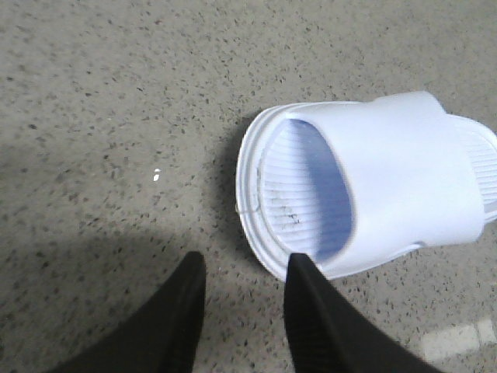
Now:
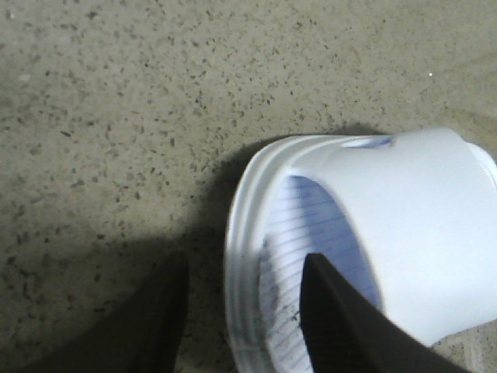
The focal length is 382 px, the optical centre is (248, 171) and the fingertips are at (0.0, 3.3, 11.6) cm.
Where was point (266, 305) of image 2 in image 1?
[266, 199]
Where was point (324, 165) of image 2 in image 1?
[315, 111]
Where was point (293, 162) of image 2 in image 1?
[291, 110]
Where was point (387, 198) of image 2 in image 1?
[363, 132]
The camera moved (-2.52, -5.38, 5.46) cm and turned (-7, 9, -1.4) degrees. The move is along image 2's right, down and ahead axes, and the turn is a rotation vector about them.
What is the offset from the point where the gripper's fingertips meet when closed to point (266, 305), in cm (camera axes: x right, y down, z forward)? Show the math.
In image 1: (266, 199)
Lens distortion: small
With the camera's turn undone = (266, 199) rotated by (7, -9, 1.4) degrees = (206, 152)
Parallax in y = 152 − 305 = -153 px
Pixels from centre = 152 − 171 = -19 px
Depth = (focal length × move down − pixels from centre × move ahead) ÷ parallax = (382 × (-5.38) − (-19) × 5.46) ÷ (-153) = (-2055.16 − (-103.74)) ÷ (-153) = -1951.42 ÷ (-153) = 12.8 cm
Right of the camera = (x − centre x) × depth ÷ focal length = (266 − 248) × 12.8 ÷ 382 = 0.6 cm
Down from the camera = (y − centre y) × depth ÷ focal length = (305 − 171) × 12.8 ÷ 382 = 4.5 cm
Offset = (right, down, depth) − fingertips = (0.6, 4.5, 12.8) − (0.0, 3.3, 11.6) = (0.6, 1.2, 1.2) cm
Between the fingers? maybe
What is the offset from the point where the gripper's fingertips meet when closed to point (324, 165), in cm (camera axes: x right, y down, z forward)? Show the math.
In image 1: (315, 111)
Lens distortion: small
With the camera's turn undone = (315, 111) rotated by (7, -9, 1.4) degrees = (257, 64)
Parallax in y = 64 − 165 = -101 px
Pixels from centre = 64 − 171 = -107 px
Depth = (focal length × move down − pixels from centre × move ahead) ÷ parallax = (382 × (-5.38) − (-107) × 5.46) ÷ (-101) = (-2055.16 − (-584.22)) ÷ (-101) = -1470.94 ÷ (-101) = 14.6 cm
Right of the camera = (x − centre x) × depth ÷ focal length = (324 − 248) × 14.6 ÷ 382 = 2.9 cm
Down from the camera = (y − centre y) × depth ÷ focal length = (165 − 171) × 14.6 ÷ 382 = -0.2 cm
Offset = (right, down, depth) − fingertips = (2.9, -0.2, 14.6) − (0.0, 3.3, 11.6) = (2.9, -3.5, 3.0) cm
Between the fingers? no
